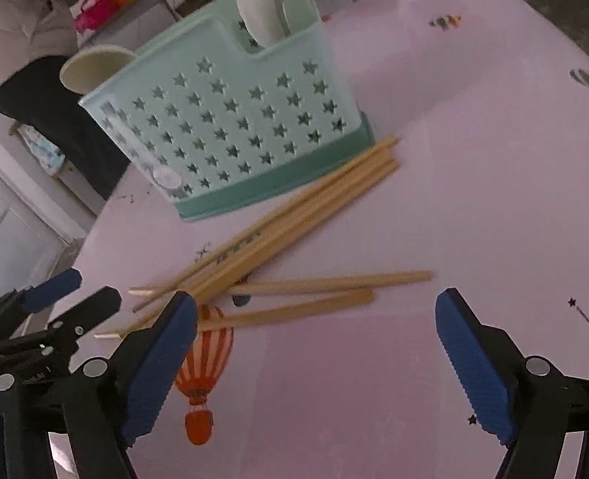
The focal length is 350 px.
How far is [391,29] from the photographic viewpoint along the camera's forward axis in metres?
0.360

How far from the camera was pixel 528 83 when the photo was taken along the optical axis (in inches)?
7.80

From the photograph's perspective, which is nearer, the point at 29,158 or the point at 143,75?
the point at 143,75

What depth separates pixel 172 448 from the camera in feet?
0.549

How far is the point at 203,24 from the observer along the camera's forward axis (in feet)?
0.520

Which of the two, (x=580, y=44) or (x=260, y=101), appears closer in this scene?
(x=260, y=101)

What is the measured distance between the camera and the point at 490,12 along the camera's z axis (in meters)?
0.288

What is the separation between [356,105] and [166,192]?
164mm

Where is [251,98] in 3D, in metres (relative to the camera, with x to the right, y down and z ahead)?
(-0.027, -0.085, 0.200)

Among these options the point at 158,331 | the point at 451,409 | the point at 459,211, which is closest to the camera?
the point at 158,331

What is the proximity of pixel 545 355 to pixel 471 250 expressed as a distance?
66 millimetres

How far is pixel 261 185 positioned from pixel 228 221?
0.039 meters

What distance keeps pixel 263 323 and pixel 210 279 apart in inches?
1.88

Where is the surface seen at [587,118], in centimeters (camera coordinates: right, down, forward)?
(18.8, -7.3, 15.5)

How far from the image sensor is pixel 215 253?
234mm

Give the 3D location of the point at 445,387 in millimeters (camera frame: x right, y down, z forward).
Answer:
(61, 63, 127)

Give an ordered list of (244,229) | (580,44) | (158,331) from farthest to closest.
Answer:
(580,44) → (244,229) → (158,331)

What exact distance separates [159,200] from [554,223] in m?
0.342

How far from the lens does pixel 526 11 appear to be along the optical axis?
26.3 centimetres

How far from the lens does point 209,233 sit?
0.885ft

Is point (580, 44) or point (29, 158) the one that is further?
point (29, 158)

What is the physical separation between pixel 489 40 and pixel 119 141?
13.34 inches

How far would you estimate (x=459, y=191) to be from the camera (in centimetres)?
18.1
